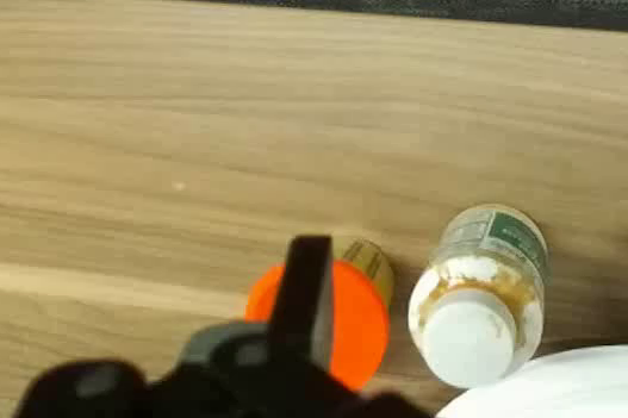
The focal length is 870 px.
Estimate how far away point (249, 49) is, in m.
0.346
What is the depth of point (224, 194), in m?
0.359
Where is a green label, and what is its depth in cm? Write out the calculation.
Pixel: (510, 236)
Edges: (492, 218), (546, 260)
Apparent size = √((546 - 492)² + (260 - 218)²) = 68 px
Physical size ≈ 2.4 cm
Distance from the camera = focal length × physical size / apparent size = 870 × 2.4 / 68 = 30.7 cm
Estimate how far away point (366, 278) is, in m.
0.301
